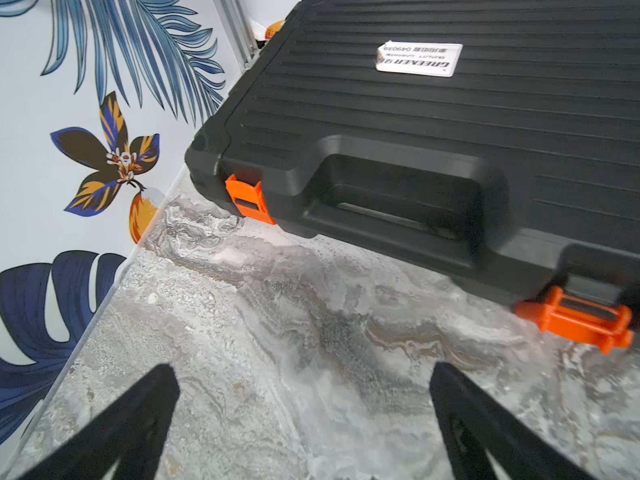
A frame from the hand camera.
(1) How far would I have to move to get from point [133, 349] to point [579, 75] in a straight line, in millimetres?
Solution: Roughly 388 mm
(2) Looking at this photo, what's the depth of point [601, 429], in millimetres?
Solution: Roughly 166 mm
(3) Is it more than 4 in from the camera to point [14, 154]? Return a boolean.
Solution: True
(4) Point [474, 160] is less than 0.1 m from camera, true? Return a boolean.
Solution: False
